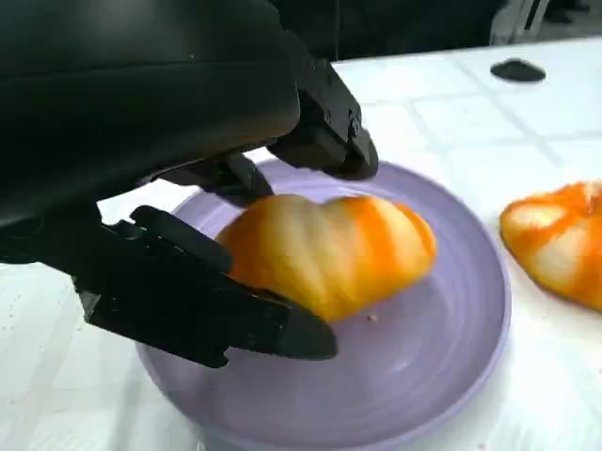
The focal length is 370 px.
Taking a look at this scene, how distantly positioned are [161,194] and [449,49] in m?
0.55

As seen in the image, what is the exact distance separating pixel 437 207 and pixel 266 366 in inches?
5.44

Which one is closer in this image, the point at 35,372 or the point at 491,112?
the point at 35,372

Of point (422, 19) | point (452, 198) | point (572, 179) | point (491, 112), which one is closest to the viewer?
point (452, 198)

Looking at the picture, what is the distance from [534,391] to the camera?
0.553 ft

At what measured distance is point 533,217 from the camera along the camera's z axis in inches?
8.33

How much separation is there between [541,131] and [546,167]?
58 millimetres

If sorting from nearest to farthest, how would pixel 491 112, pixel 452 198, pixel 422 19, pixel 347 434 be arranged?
pixel 347 434, pixel 452 198, pixel 491 112, pixel 422 19

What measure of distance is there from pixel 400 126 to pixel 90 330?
29.0 centimetres

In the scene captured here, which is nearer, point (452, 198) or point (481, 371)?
point (481, 371)

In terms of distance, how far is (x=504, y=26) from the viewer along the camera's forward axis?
0.60 metres

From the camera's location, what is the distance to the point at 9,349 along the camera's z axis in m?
0.20

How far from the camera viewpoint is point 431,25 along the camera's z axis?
1.938 feet

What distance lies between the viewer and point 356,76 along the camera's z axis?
16.67 inches

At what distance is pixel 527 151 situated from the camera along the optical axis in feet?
1.00

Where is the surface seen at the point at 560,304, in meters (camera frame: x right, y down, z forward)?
(0.138, 0.043, 0.200)

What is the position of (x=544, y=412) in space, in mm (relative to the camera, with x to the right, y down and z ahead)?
(105, 83, 162)

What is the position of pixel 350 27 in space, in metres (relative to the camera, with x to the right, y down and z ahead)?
(0.071, -0.319, 0.587)

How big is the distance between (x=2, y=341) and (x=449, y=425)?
0.772 feet

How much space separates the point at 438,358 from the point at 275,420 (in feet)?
0.26

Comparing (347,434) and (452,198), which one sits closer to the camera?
(347,434)

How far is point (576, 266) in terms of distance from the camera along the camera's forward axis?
188mm

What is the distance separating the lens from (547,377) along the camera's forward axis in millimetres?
173
